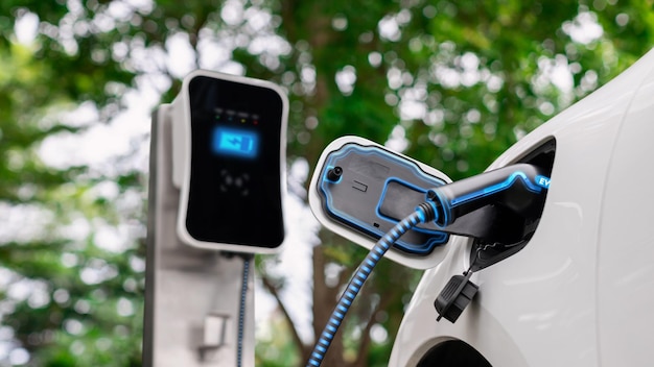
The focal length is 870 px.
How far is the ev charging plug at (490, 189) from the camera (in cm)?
116.7
